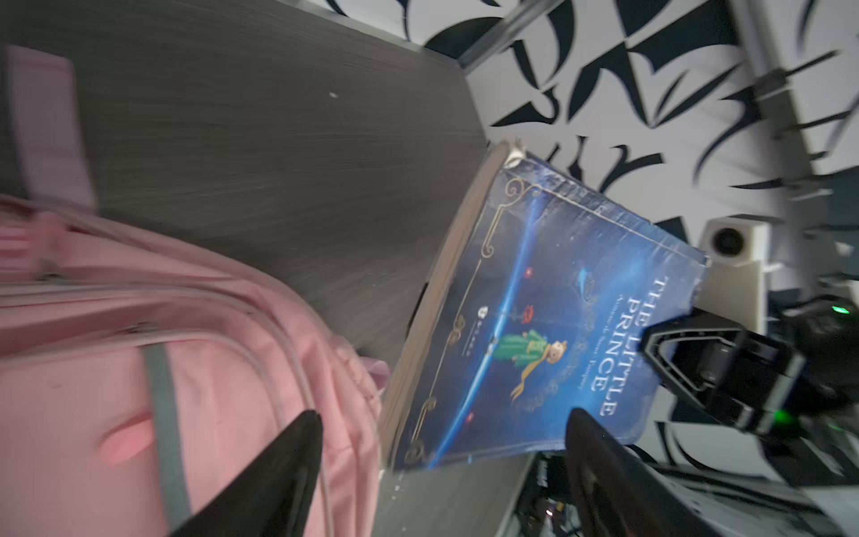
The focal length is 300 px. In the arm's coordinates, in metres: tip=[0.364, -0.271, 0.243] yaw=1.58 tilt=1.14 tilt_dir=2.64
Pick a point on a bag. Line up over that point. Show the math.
Bag: at (165, 356)
Spot straight below the gripper: (262, 422)
Error right in the picture ≈ -0.057 m
Error up in the picture ≈ 0.030 m
Picture right, in the arm's axes = (cos(yaw), sin(yaw)) = (cos(1.58), sin(1.58)) = (-0.009, 1.000)
Picture up, in the arm's axes = (-sin(yaw), cos(yaw)) = (-1.000, -0.009)
Move = error right × picture right + error up × picture up = -0.057 × (-0.009, 1.000) + 0.030 × (-1.000, -0.009) = (-0.029, -0.057) m
New position = tip + move = (0.364, -0.271) + (-0.029, -0.057) = (0.335, -0.328) m
Distance to move = √((-0.029)² + (-0.057)²) = 0.064 m
Lined up before moving (within 0.02 m)? 0.064 ≥ 0.02, so no
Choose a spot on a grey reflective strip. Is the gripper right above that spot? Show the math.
Grey reflective strip: at (165, 416)
Spot straight below the gripper: (262, 422)
Error right in the picture ≈ -0.049 m
Error up in the picture ≈ 0.003 m
Picture right, in the arm's axes = (cos(yaw), sin(yaw)) = (cos(1.58), sin(1.58)) = (-0.009, 1.000)
Picture up, in the arm's axes = (-sin(yaw), cos(yaw)) = (-1.000, -0.009)
Move = error right × picture right + error up × picture up = -0.049 × (-0.009, 1.000) + 0.003 × (-1.000, -0.009) = (-0.003, -0.049) m
New position = tip + move = (0.364, -0.271) + (-0.003, -0.049) = (0.361, -0.320) m
Distance to move = √((-0.003)² + (-0.049)²) = 0.049 m
Lined up (within 0.02 m)? 0.049 ≥ 0.02, so no
